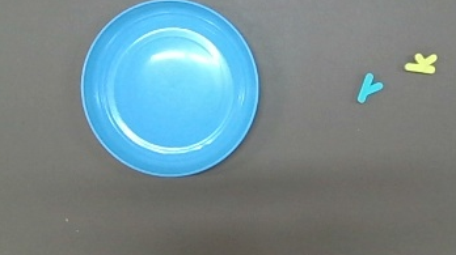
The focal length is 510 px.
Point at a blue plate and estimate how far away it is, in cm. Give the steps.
Pixel: (169, 77)
Edges: (81, 87), (258, 87)
Size in the image = 258 - 81 = 177 px
Real size ≈ 19.8 cm
Distance = focal length × real size / size in the image = 510 × 19.8 / 177 = 57.1 cm
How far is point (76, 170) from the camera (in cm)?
59.7
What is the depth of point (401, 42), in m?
0.574
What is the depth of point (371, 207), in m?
0.585
